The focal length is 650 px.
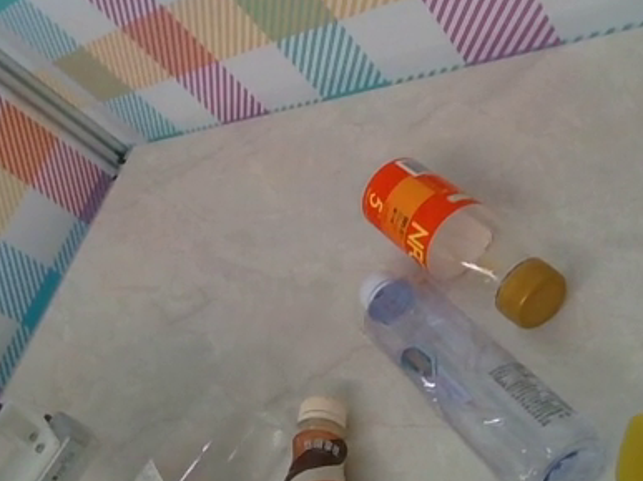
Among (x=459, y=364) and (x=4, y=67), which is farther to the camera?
(x=4, y=67)

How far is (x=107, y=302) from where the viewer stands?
74.9 cm

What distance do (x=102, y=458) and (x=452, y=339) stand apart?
381 millimetres

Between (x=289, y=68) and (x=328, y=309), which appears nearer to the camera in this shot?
(x=328, y=309)

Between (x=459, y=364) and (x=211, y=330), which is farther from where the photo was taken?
(x=211, y=330)

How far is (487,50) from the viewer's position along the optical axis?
57.4 cm

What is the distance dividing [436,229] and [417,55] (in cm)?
24.8

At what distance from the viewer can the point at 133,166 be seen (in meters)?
0.902

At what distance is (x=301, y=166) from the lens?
653 mm

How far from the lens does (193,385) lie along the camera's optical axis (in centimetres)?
58.1

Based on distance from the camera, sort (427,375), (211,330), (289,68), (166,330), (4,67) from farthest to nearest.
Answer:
(4,67) > (289,68) > (166,330) > (211,330) > (427,375)

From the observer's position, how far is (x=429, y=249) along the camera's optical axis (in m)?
0.431

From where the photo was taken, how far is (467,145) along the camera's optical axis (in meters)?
0.530

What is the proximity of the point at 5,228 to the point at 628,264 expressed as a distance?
0.786 metres

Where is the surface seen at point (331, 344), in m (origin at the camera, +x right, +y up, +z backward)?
(0.007, -0.079, -0.508)

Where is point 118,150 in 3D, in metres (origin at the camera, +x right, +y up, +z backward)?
(-0.314, 0.140, -0.988)

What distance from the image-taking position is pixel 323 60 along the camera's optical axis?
0.657 m

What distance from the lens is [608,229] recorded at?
0.418m

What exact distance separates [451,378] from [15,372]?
0.623m

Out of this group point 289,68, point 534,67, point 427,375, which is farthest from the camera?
point 289,68

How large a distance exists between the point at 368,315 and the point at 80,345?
1.393ft

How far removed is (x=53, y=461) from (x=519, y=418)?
27.0 centimetres

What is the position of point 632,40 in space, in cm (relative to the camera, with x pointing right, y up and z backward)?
(22.7, 14.7, -48.3)
